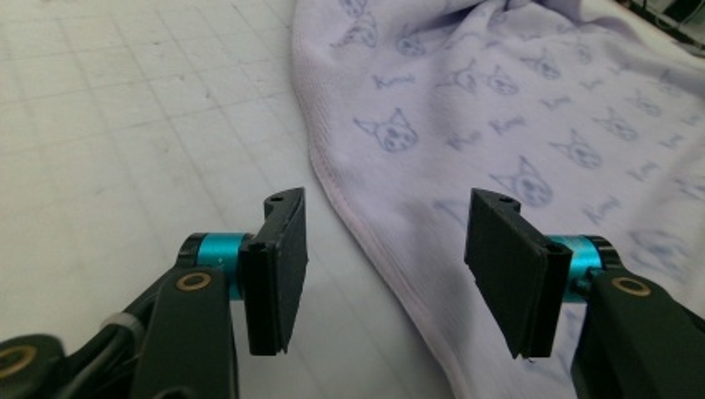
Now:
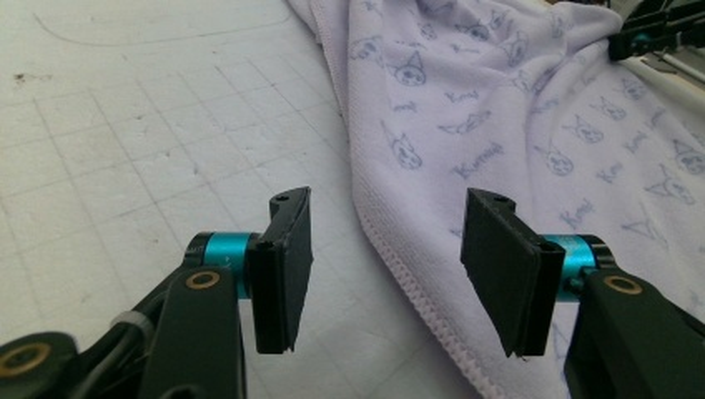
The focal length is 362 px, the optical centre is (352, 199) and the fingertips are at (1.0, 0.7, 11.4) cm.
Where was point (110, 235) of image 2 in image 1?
[124, 141]
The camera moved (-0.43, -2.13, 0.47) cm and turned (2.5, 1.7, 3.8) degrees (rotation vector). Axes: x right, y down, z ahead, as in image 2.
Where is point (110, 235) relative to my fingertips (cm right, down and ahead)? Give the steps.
Match in image 1: (124, 141)
Lens distortion: small
Without the rotation = (124, 141) rotated by (-2.5, -1.7, -3.8) degrees = (107, 172)
Shift in y = 172 - 235 = -63 px
Pixels from centre = 172 - 199 = -27 px
Depth = (focal length * move down - pixels from centre * move ahead) / shift = (362 * (-2.13) - (-27) * 0.47) / (-63) = (-771.06 - (-12.69)) / (-63) = -758.37 / (-63) = 12.0 cm
Right of the camera = (x - centre x) * depth / focal length = (110 - 352) * 12.0 / 362 = -8.0 cm
Down from the camera = (y - centre y) * depth / focal length = (235 - 199) * 12.0 / 362 = 1.2 cm
From the fingertips = (right, down, depth) - fingertips = (-8.0, 1.2, 12.0) - (1.0, 0.7, 11.4) = (-9.0, 0.5, 0.6) cm
Between the fingers? no
